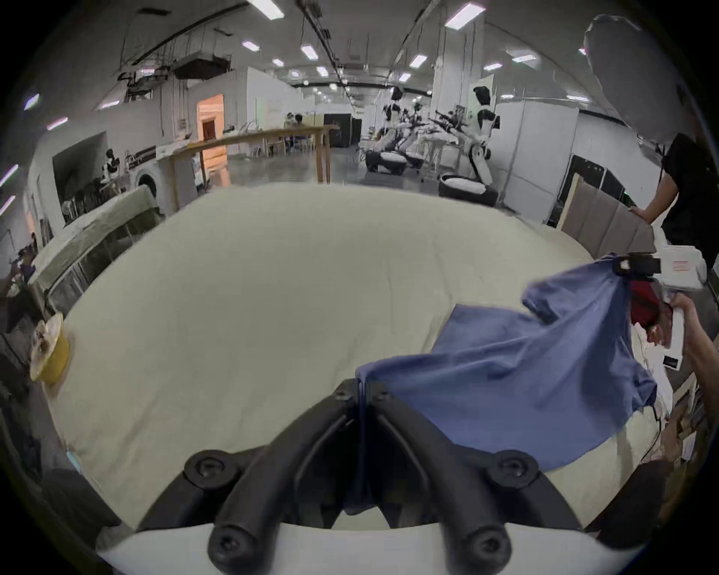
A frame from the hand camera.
Weighing the spot at pixel (511, 296) against the blue shirt at (517, 385) for camera distance, the nearer is the blue shirt at (517, 385).
The distance from the camera to the spot at pixel (217, 171) comes out to four thousand fifty-five millimetres.
From the lens, the spot at pixel (473, 197) is about two thousand forty-seven millimetres away.
Of the spot at pixel (524, 426) and the spot at pixel (496, 173), the more distant from the viewpoint is the spot at pixel (496, 173).
